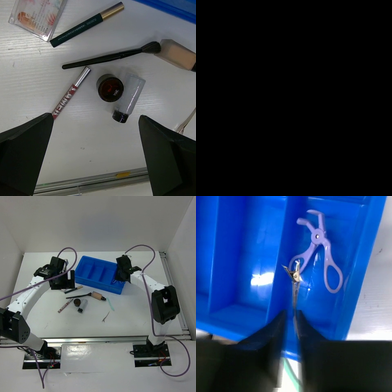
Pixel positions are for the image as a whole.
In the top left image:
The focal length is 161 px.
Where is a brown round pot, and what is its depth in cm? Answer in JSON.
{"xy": [110, 87], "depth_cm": 27.7}
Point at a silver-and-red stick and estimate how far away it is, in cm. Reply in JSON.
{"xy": [70, 93], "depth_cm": 28.9}
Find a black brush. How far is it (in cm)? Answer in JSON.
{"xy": [111, 56], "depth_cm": 28.0}
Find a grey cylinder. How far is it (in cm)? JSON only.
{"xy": [129, 98], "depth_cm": 29.0}
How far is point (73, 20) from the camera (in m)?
0.259
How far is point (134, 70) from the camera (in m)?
0.305
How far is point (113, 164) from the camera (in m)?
0.378
